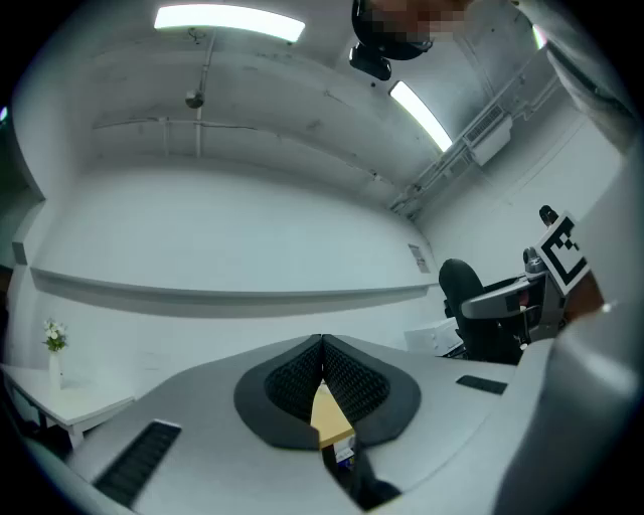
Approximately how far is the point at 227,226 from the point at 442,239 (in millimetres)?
3541

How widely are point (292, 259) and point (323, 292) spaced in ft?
1.286

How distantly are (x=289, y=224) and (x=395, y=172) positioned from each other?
1.887 metres

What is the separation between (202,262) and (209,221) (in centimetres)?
37.2

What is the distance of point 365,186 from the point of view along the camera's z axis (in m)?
2.201

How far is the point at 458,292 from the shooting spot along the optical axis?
182 mm

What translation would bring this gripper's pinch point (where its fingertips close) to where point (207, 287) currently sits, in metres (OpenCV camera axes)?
(-0.775, 0.140, 0.755)

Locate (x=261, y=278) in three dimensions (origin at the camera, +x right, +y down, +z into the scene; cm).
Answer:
(-45.6, 14.8, 107.6)

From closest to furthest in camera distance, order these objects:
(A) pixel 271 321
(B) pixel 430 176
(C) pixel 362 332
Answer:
(A) pixel 271 321, (C) pixel 362 332, (B) pixel 430 176

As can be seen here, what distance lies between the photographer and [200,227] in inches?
39.74

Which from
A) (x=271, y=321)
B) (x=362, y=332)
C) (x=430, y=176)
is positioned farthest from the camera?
(x=430, y=176)

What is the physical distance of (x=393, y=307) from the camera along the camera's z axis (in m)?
1.703

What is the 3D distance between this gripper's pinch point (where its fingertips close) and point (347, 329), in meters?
1.373

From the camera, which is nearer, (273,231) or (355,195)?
(273,231)

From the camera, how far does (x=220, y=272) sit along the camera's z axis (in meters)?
0.948

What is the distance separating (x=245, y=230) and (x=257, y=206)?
317 mm

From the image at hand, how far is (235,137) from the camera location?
130.3cm

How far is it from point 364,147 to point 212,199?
1877 mm

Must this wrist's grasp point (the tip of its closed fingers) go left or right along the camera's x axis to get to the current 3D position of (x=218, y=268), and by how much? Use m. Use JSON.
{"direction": "left", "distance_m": 0.741}

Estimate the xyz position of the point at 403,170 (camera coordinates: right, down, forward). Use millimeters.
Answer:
(1258, -1379, 2023)

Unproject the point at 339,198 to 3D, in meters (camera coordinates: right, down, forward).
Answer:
(0.239, -0.841, 2.043)

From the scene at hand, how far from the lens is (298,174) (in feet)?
6.160

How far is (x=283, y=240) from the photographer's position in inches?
51.73

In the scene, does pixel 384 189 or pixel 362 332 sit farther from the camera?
pixel 384 189

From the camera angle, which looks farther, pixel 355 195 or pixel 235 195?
pixel 355 195

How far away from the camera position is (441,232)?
2.616 metres

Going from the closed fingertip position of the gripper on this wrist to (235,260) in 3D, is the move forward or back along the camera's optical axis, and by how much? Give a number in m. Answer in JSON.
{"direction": "forward", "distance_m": 0.930}
